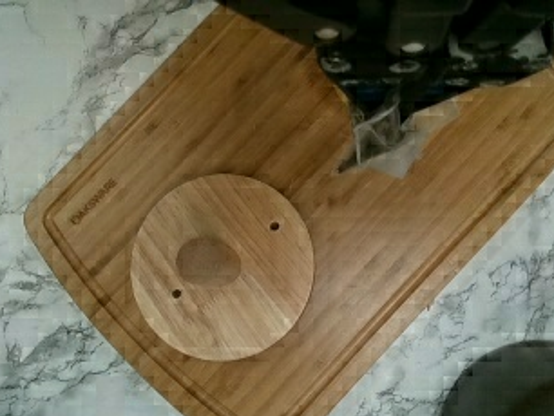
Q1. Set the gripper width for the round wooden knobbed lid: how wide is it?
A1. 139 mm

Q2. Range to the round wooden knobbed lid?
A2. 374 mm

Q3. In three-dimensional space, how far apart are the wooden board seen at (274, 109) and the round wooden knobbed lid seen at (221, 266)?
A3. 154 mm

